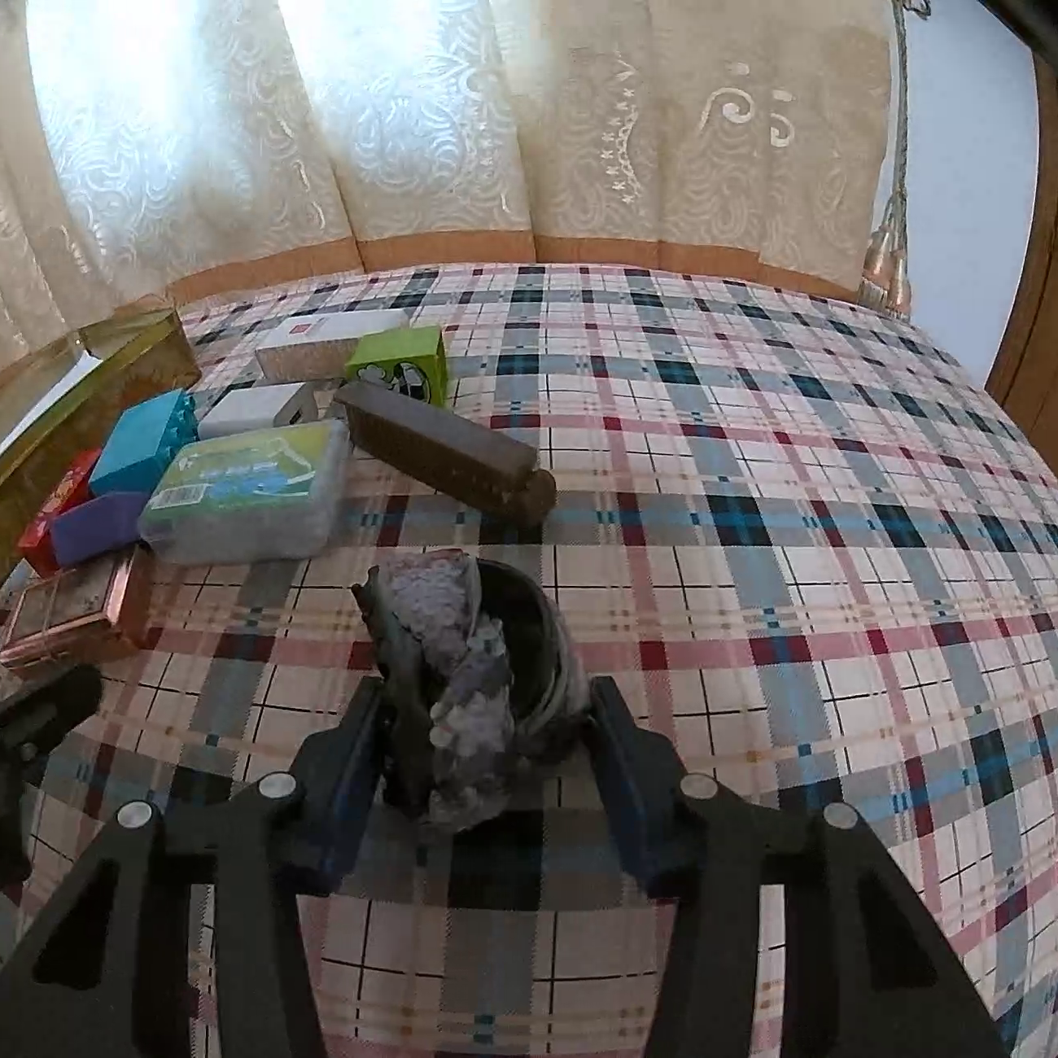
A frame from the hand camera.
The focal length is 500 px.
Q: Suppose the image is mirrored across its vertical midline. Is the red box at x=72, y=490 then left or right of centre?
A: right
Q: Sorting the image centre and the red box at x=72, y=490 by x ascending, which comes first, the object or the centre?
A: the object
